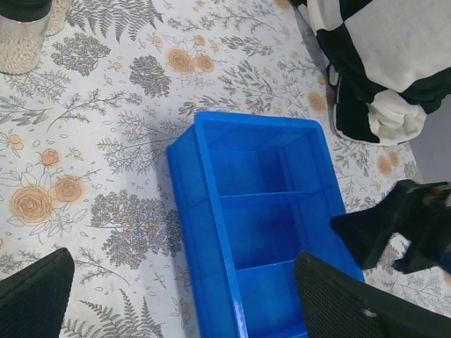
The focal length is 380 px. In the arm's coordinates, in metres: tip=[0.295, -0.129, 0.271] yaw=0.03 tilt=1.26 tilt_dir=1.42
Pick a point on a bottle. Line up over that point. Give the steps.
Bottle: at (13, 15)
Going straight down, the gripper lands at: (60, 307)
Offset right in the image ≈ -0.084 m
Offset up in the image ≈ 0.238 m
Image right, in the arm's axes = (cos(yaw), sin(yaw)) = (cos(0.03), sin(0.03)) = (1.000, 0.030)
Image up, in the arm's axes = (-sin(yaw), cos(yaw)) = (-0.030, 1.000)
Move = offset right × image right + offset up × image up = -0.084 × (1.000, 0.030) + 0.238 × (-0.030, 1.000) = (-0.091, 0.235) m
New position = tip + move = (0.295, -0.129) + (-0.091, 0.235) = (0.204, 0.106) m
Distance to move = √((-0.091)² + 0.235²) = 0.252 m
Lined up before the move (within 0.02 m)? 0.252 ≥ 0.02, so no
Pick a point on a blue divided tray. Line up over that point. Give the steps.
Blue divided tray: at (258, 200)
Going straight down, the gripper lands at: (60, 307)
Offset right in the image ≈ 0.223 m
Offset up in the image ≈ 0.138 m
Image right, in the arm's axes = (cos(yaw), sin(yaw)) = (cos(0.03), sin(0.03)) = (1.000, 0.030)
Image up, in the arm's axes = (-sin(yaw), cos(yaw)) = (-0.030, 1.000)
Move = offset right × image right + offset up × image up = 0.223 × (1.000, 0.030) + 0.138 × (-0.030, 1.000) = (0.219, 0.145) m
New position = tip + move = (0.295, -0.129) + (0.219, 0.145) = (0.514, 0.016) m
Distance to move = √(0.219² + 0.145²) = 0.263 m
Lined up before the move (within 0.02 m)? 0.263 ≥ 0.02, so no
